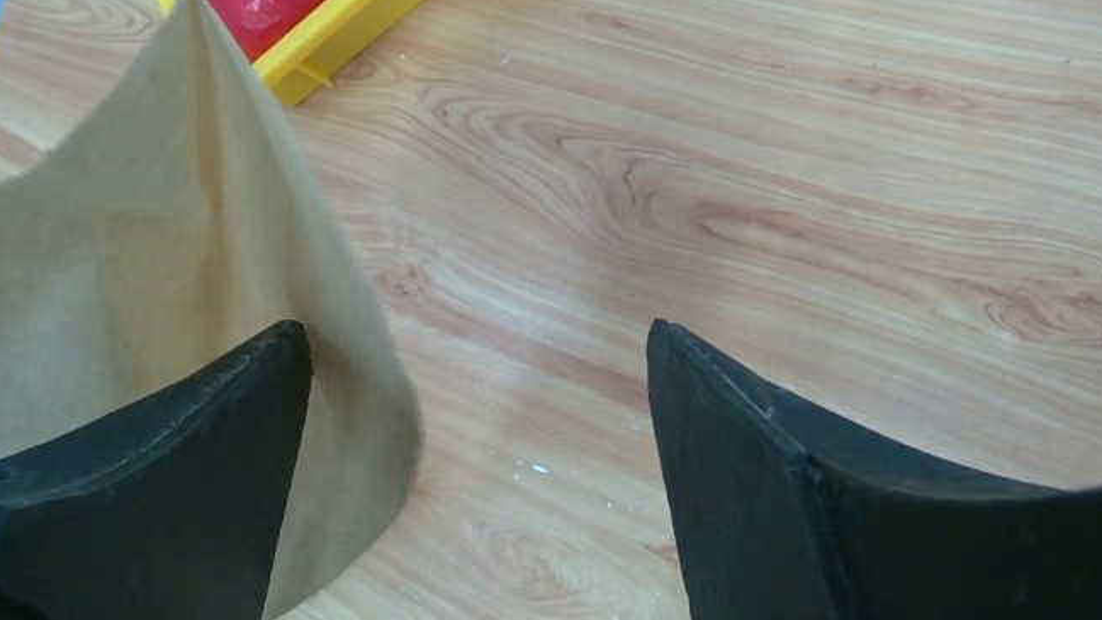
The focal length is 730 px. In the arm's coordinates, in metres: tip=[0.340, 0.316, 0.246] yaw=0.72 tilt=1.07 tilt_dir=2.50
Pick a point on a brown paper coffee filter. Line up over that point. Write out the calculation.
Brown paper coffee filter: pixel (112, 265)
Where the gripper would land: (634, 350)
Gap right in the picture ≈ -0.058 m
Gap up in the picture ≈ 0.014 m
Picture right, in the arm's axes = (cos(yaw), sin(yaw)) = (cos(0.72), sin(0.72)) = (0.752, 0.659)
Picture up, in the arm's axes = (-sin(yaw), cos(yaw)) = (-0.659, 0.752)
Move = gap right × picture right + gap up × picture up = -0.058 × (0.752, 0.659) + 0.014 × (-0.659, 0.752) = (-0.053, -0.028) m
Goal = tip + move = (0.340, 0.316) + (-0.053, -0.028) = (0.287, 0.288) m
Distance to move = √((-0.053)² + (-0.028)²) = 0.060 m
Lined up to begin with (within 0.02 m)? 0.060 ≥ 0.02, so no
